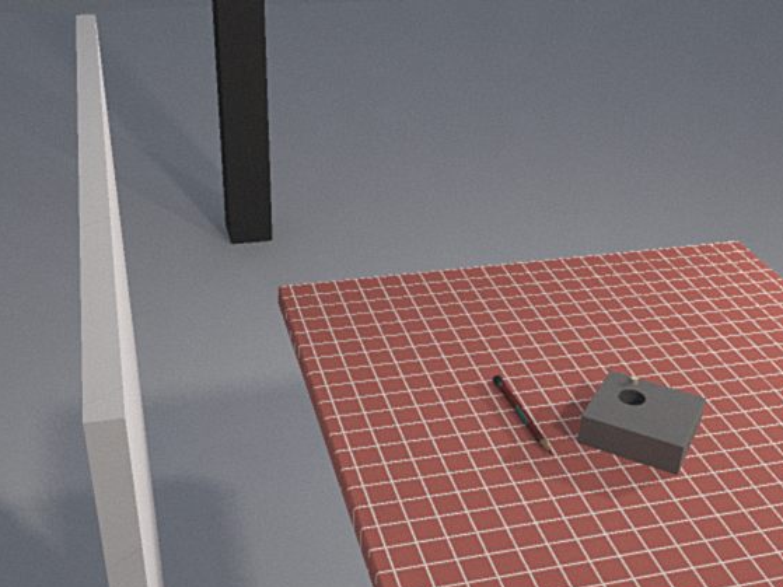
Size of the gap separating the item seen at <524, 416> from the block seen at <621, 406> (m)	0.033
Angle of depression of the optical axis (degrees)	30
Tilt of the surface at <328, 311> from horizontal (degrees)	0
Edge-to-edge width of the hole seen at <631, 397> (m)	0.030
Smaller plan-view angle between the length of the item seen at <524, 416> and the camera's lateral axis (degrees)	72
